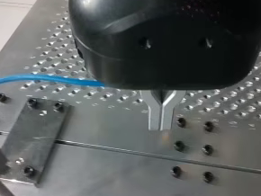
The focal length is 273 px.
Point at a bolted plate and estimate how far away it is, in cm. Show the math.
Pixel: (36, 136)
Edges: (14, 178), (48, 100)
Size in the image = √((48 - 14)² + (178 - 100)²) = 85 px
Real size ≈ 9.5 cm
Distance = focal length · real size / size in the image = 273 · 9.5 / 85 = 30.5 cm
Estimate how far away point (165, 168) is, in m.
0.273
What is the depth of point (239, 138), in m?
0.295
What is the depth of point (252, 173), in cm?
27.2
